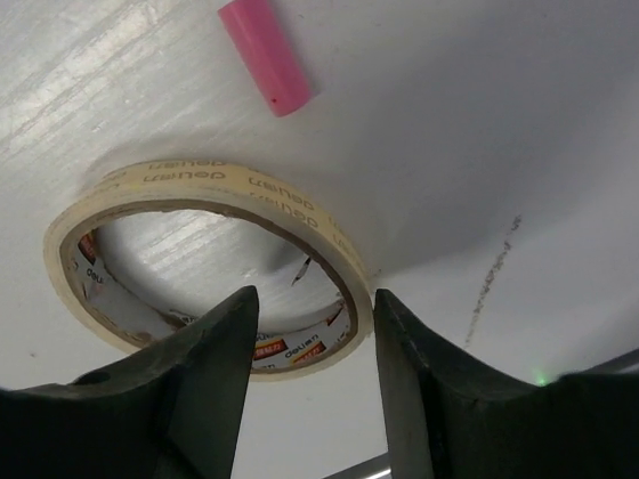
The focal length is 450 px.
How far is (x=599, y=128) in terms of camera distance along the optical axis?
128 mm

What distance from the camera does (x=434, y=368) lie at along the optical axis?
8.1 cm

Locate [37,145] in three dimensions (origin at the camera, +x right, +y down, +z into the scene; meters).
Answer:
(-0.083, -0.028, 0.134)

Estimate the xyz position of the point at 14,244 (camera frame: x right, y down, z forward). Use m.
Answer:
(-0.102, 0.002, 0.151)

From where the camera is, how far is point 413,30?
0.116 m

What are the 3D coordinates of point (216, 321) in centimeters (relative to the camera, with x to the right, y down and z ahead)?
(-2.5, 2.0, 11.1)

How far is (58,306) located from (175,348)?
0.311 feet

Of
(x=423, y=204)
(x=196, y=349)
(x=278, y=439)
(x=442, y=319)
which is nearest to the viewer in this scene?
(x=196, y=349)

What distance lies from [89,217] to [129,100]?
35 millimetres

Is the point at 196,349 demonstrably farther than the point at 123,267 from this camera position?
No

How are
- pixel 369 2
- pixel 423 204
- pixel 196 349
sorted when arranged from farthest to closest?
pixel 423 204 → pixel 369 2 → pixel 196 349

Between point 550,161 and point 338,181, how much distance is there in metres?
0.065

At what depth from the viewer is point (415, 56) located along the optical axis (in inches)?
4.70

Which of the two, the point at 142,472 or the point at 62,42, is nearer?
the point at 142,472

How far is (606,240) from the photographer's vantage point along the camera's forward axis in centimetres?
14.8

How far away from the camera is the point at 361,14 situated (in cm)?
11.4

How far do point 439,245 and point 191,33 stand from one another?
0.097 metres

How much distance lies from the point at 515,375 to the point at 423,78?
127 mm

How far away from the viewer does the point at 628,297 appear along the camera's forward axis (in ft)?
0.525

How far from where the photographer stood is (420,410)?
0.238ft

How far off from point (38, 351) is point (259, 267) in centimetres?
9.8

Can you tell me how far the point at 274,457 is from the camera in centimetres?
20.8

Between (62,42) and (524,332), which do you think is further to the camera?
(524,332)
